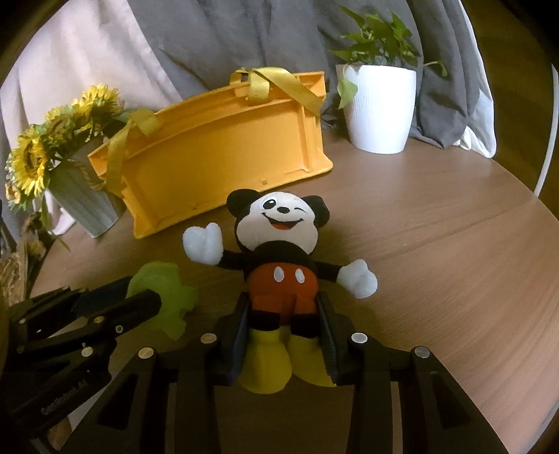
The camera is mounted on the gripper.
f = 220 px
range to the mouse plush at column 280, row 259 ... 11.3cm.
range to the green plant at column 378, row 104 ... 24.9cm.
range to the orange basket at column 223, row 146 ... 21.5cm.
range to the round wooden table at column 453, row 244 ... 16.7cm.
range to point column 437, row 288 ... 14.1cm.
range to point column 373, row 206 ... 22.5cm.
